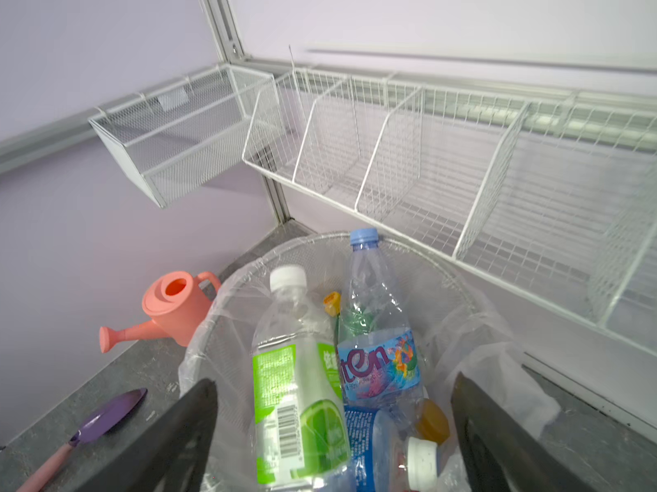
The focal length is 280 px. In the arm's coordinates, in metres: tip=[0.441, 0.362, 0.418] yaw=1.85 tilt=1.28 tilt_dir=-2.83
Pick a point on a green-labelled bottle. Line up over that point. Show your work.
Green-labelled bottle: at (294, 392)
Going straight down, the gripper lands at: (360, 478)
Gap right in the picture: about -0.044 m
Gap up in the picture: about 0.043 m
Picture right, in the arm's axes = (cos(yaw), sin(yaw)) = (cos(1.85), sin(1.85)) = (-0.276, 0.961)
Picture up, in the arm's axes = (-sin(yaw), cos(yaw)) = (-0.961, -0.276)
Move = gap right * picture right + gap up * picture up = -0.044 * (-0.276, 0.961) + 0.043 * (-0.961, -0.276) = (-0.029, -0.054) m
Target = tip + move = (0.441, 0.362) + (-0.029, -0.054) = (0.412, 0.308) m
Length of the move = sqrt((-0.029)^2 + (-0.054)^2) = 0.061 m
Lined up before the move (within 0.02 m)? 0.061 >= 0.02, so no
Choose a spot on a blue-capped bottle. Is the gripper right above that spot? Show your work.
Blue-capped bottle: at (371, 332)
Going straight down, the gripper lands at: (360, 478)
Gap right in the picture: about 0.020 m
Gap up in the picture: about 0.105 m
Picture right, in the arm's axes = (cos(yaw), sin(yaw)) = (cos(1.85), sin(1.85)) = (-0.276, 0.961)
Picture up, in the arm's axes = (-sin(yaw), cos(yaw)) = (-0.961, -0.276)
Move = gap right * picture right + gap up * picture up = 0.020 * (-0.276, 0.961) + 0.105 * (-0.961, -0.276) = (-0.106, -0.010) m
Target = tip + move = (0.441, 0.362) + (-0.106, -0.010) = (0.335, 0.352) m
Length of the move = sqrt((-0.106)^2 + (-0.010)^2) = 0.106 m
Lined up (within 0.02 m)? 0.106 >= 0.02, so no
